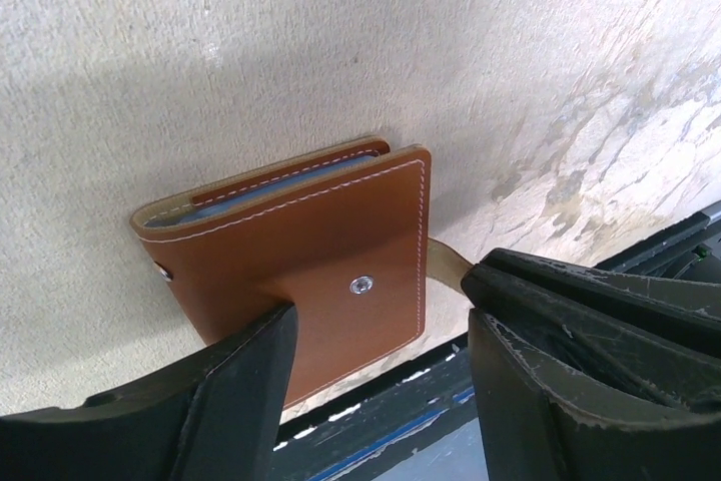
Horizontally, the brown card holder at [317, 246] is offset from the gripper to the left.
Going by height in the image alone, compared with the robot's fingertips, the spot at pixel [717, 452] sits lower.
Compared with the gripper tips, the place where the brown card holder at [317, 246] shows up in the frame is higher.
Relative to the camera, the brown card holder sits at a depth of 13.2 cm.
